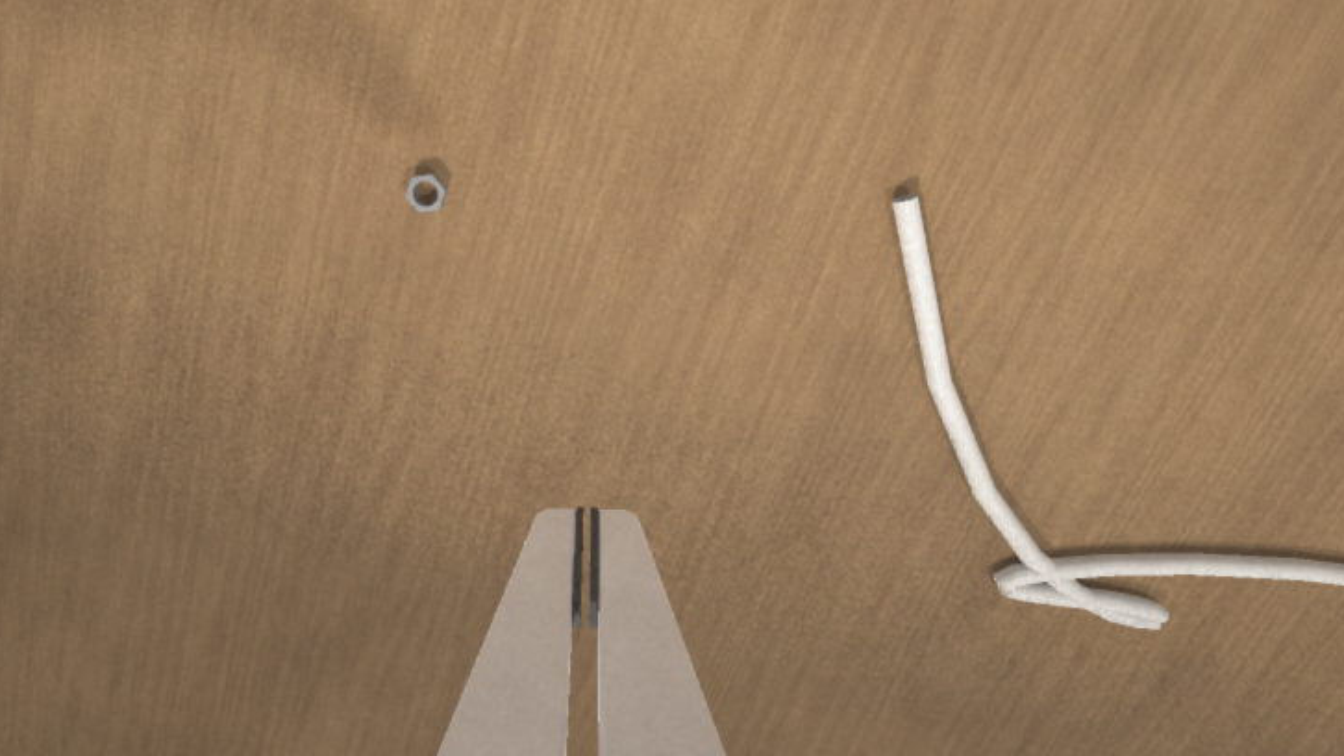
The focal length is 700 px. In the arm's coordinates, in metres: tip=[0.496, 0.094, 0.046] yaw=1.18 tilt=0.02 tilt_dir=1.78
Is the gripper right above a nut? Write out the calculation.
Nut: at (417, 201)
Where the gripper would land: (586, 306)
Error right in the image ~ -0.047 m
Error up in the image ~ 0.030 m
Image right, in the arm's axes = (cos(yaw), sin(yaw)) = (cos(1.18), sin(1.18)) = (0.381, 0.925)
Image up, in the arm's axes = (-sin(yaw), cos(yaw)) = (-0.925, 0.381)
Move = error right * image right + error up * image up = -0.047 * (0.381, 0.925) + 0.030 * (-0.925, 0.381) = (-0.046, -0.032) m
New position = tip + move = (0.496, 0.094) + (-0.046, -0.032) = (0.450, 0.062) m
Distance to move = sqrt((-0.046)**2 + (-0.032)**2) = 0.056 m
Lined up (within 0.02 m)? 0.056 >= 0.02, so no
